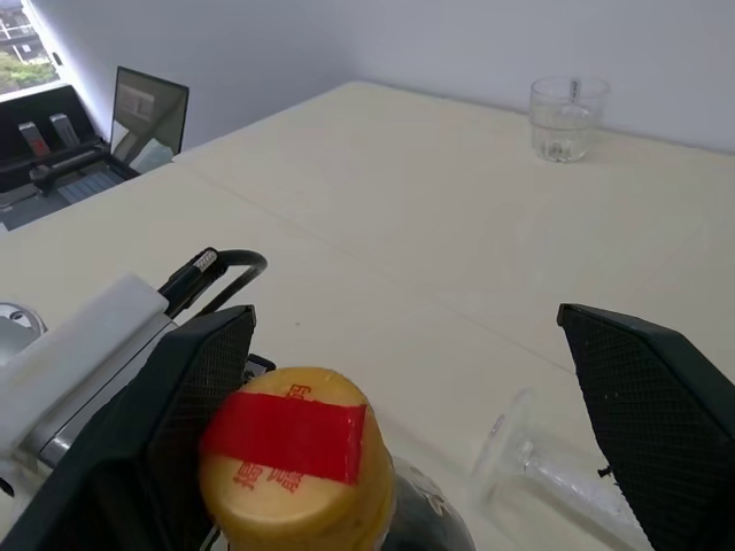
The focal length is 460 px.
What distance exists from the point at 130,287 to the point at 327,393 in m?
0.08

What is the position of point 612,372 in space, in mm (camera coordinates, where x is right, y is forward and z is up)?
(46, 82, -18)

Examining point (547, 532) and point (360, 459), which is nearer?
point (360, 459)

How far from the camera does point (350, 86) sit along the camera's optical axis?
2.630 feet

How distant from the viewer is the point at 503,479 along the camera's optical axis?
0.26 meters

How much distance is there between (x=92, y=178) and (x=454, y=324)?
2.996ft

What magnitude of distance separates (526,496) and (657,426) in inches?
8.18

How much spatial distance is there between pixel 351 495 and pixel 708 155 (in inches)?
23.08

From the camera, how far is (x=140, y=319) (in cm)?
12.1

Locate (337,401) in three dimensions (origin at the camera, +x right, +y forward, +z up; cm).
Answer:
(-0.4, 7.3, -2.0)

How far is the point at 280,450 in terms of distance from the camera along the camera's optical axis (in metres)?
0.07

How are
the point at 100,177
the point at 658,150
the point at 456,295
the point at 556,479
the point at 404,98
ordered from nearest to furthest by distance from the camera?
the point at 556,479, the point at 456,295, the point at 658,150, the point at 404,98, the point at 100,177

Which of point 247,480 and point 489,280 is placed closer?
point 247,480

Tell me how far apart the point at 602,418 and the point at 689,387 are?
0.02m

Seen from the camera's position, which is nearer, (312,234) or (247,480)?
(247,480)

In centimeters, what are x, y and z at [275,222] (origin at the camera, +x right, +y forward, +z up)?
(-9.5, 49.3, 5.9)

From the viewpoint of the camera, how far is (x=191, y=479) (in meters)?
0.07

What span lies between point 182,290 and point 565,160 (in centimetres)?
48.2

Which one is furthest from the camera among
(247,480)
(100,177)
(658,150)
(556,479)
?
(100,177)

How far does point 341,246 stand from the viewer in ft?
1.46

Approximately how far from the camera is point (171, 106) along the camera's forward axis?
0.84 meters

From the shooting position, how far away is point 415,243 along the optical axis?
17.02 inches

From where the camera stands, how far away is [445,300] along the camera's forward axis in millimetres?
371
